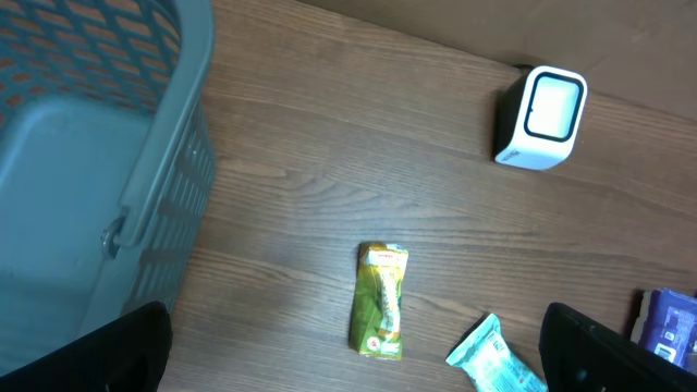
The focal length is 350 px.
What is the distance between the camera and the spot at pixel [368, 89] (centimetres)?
51.0
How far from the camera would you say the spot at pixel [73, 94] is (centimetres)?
41.5
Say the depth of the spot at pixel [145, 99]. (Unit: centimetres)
38.8
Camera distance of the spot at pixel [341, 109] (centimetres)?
49.8
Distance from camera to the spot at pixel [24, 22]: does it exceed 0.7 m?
no
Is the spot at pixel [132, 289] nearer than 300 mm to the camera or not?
yes
